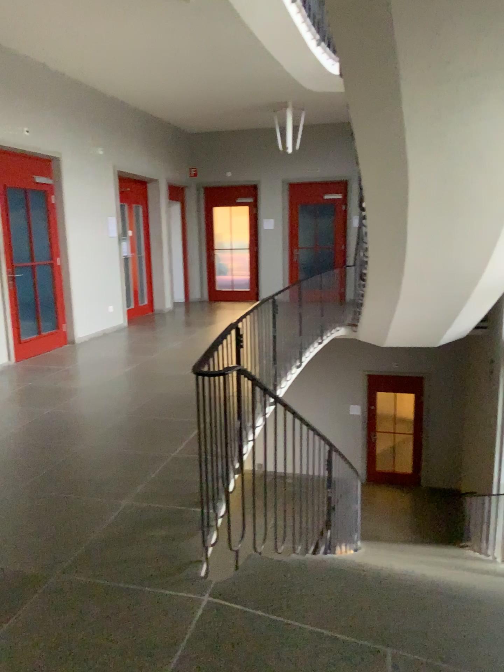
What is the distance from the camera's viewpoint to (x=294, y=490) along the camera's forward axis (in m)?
3.18

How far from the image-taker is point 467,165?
3.96 m

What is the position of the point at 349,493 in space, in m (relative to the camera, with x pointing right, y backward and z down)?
(0.83, -4.70, 1.40)

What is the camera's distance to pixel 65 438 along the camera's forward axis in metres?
3.93

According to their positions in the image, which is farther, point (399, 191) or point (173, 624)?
point (399, 191)

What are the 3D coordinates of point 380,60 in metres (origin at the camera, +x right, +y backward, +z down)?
(0.76, -3.27, -1.58)

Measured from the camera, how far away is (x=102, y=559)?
8.20 ft

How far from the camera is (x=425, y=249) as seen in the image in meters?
4.83

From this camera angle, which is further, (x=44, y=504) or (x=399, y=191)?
(x=399, y=191)

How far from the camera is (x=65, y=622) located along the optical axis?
210 centimetres

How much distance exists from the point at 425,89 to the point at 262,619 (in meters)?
3.01

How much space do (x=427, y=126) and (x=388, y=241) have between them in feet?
4.16

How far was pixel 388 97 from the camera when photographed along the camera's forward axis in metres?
3.52

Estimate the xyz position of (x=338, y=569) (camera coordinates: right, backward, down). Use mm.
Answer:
(379, -2395, 1040)

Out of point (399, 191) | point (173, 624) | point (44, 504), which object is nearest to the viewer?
point (173, 624)

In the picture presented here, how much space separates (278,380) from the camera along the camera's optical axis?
488 cm

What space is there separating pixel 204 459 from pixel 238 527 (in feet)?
1.97

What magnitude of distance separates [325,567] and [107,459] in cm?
171

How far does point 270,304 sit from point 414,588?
2770mm

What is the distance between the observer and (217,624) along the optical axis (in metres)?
2.06

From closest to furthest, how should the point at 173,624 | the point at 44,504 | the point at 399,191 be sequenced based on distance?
the point at 173,624 < the point at 44,504 < the point at 399,191

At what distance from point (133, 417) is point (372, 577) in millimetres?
2497
